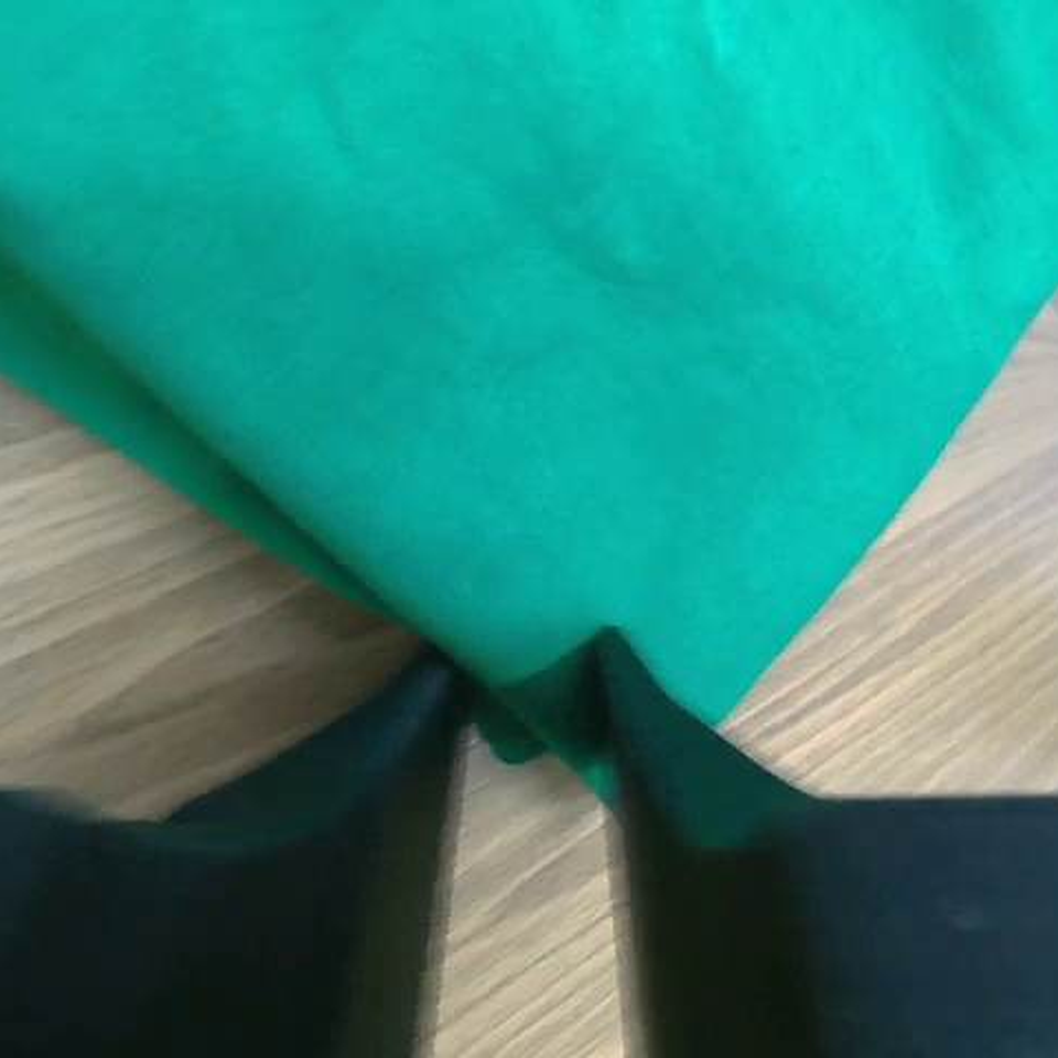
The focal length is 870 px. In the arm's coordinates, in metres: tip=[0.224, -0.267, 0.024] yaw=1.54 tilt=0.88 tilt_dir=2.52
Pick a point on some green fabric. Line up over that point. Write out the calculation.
Green fabric: pixel (556, 320)
Where the gripper would land: (528, 648)
Gap right in the picture ≈ -0.001 m
Gap up in the picture ≈ 0.054 m
Picture right, in the arm's axes = (cos(yaw), sin(yaw)) = (cos(1.54), sin(1.54)) = (0.031, 1.000)
Picture up, in the arm's axes = (-sin(yaw), cos(yaw)) = (-1.000, 0.031)
Move = gap right × picture right + gap up × picture up = -0.001 × (0.031, 1.000) + 0.054 × (-1.000, 0.031) = (-0.054, 0.001) m
New position = tip + move = (0.224, -0.267) + (-0.054, 0.001) = (0.170, -0.266) m
Length of the move = √((-0.054)² + 0.001²) = 0.054 m
Lined up before the move (within 0.02 m)? 0.054 ≥ 0.02, so no
